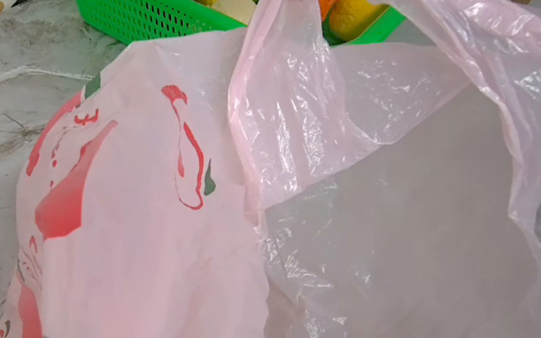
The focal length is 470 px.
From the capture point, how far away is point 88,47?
51.4 cm

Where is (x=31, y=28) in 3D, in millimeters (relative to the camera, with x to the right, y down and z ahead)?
(-276, -158, 521)

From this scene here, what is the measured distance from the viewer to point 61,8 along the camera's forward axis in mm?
558

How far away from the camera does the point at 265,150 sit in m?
0.224

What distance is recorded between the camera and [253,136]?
8.64 inches

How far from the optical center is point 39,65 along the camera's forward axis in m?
0.479

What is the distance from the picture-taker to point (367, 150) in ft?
0.836

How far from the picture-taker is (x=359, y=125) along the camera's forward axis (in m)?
0.251

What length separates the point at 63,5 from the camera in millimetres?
561

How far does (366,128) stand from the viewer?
25.2 cm
